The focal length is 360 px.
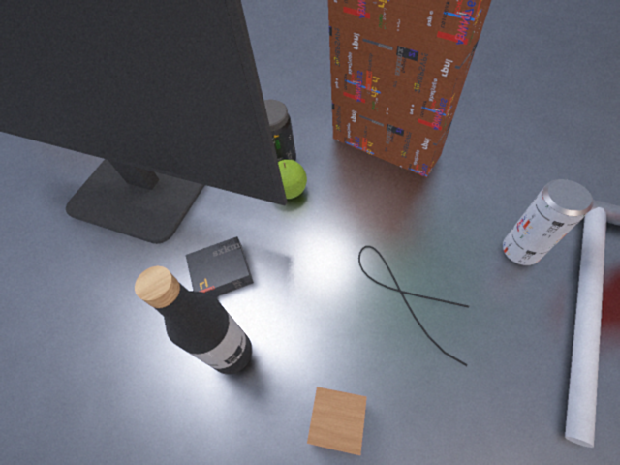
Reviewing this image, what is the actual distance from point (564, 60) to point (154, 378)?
952mm

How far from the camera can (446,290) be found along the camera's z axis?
50.4 centimetres

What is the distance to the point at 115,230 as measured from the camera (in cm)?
59.6

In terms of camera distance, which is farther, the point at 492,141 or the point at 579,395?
the point at 492,141

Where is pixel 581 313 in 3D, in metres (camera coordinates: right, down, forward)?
(0.345, 0.103, 0.454)

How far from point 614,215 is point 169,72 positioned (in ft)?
2.04

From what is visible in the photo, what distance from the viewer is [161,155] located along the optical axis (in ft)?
1.64

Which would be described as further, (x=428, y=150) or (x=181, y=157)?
(x=428, y=150)

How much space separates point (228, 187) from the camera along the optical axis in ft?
1.67

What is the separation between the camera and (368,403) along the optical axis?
1.436ft

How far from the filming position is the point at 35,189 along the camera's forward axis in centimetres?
67.2

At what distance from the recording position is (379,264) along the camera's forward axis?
1.749ft

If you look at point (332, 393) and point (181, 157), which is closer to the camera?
point (332, 393)

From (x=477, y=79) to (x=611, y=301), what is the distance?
48.1 centimetres

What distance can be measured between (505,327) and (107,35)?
0.57 metres

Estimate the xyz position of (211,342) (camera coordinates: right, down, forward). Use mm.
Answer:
(-99, 110, 359)

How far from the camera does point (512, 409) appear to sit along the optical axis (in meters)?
0.42

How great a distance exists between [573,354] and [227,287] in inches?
17.86

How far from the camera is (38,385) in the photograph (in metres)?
0.48

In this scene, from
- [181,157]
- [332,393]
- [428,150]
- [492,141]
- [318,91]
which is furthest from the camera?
[318,91]

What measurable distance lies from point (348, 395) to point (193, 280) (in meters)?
0.27

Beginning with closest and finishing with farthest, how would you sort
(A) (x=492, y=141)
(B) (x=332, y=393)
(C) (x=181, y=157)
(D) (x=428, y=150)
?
(B) (x=332, y=393) → (C) (x=181, y=157) → (D) (x=428, y=150) → (A) (x=492, y=141)

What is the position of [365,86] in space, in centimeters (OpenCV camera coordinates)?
(8.4, -22.0, 53.9)
